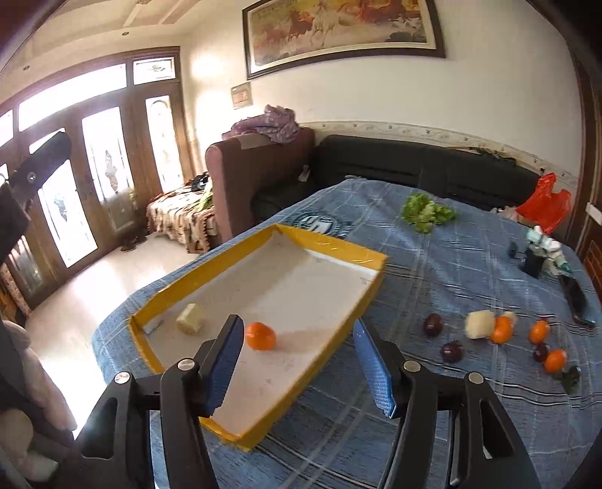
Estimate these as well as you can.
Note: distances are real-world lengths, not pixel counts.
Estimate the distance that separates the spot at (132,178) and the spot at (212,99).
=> 143.7 centimetres.
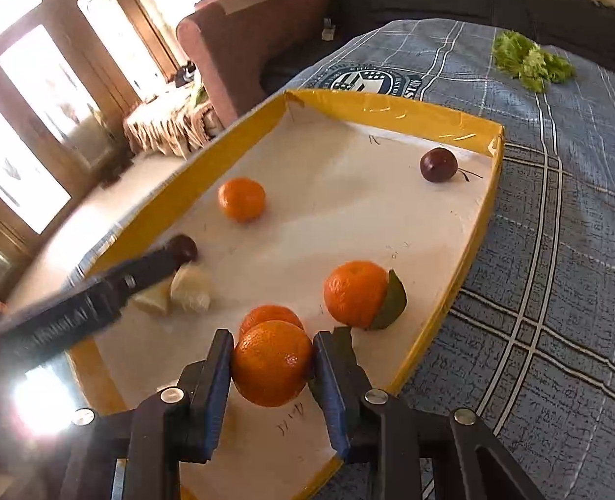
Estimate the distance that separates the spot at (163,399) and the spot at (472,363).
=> 14.6 centimetres.
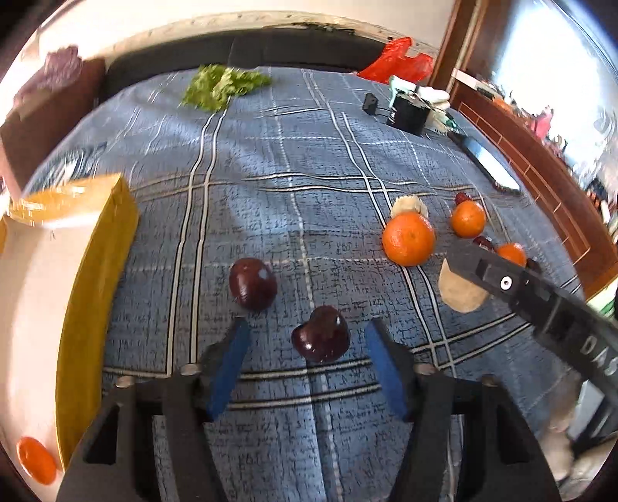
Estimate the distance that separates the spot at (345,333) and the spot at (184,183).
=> 17.1 centimetres.
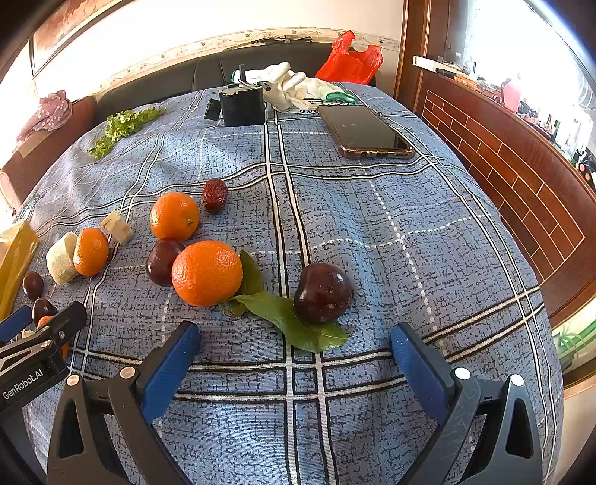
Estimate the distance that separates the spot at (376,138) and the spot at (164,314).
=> 23.9 centimetres.
